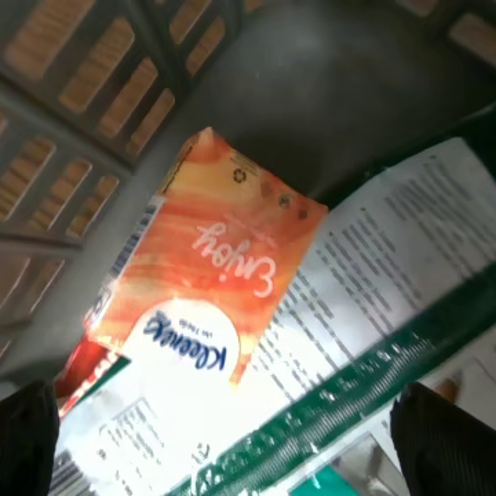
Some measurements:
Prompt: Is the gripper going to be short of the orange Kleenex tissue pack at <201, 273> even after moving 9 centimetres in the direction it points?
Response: no

